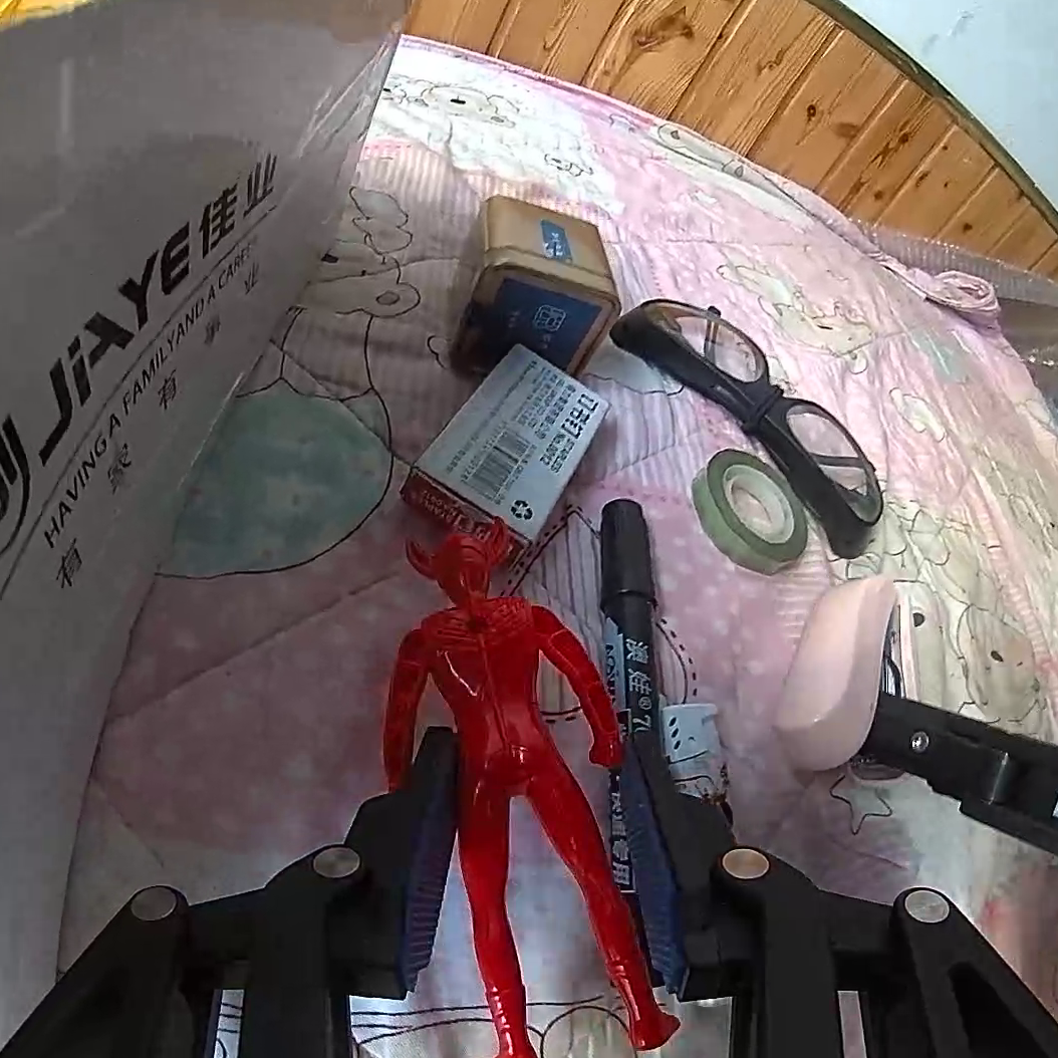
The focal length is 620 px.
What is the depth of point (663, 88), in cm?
42.5
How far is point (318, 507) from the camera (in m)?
0.157
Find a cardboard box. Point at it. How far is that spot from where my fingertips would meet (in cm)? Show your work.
Where the fingertips would meet: pixel (537, 746), depth ≈ 13.1 cm
Cardboard box: pixel (509, 451), depth ≈ 17.0 cm
Forward = object depth − fingertip depth = 17.0 − 13.1 = 3.9 cm
Right of the fingertips ≈ -0.8 cm
Down from the fingertips ≈ -7.2 cm
Straight-line distance = √(forward² + right² + down²) = √(3.9² + (-0.8)² + (-7.2)²) = 8.2 cm
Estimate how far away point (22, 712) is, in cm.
6.9
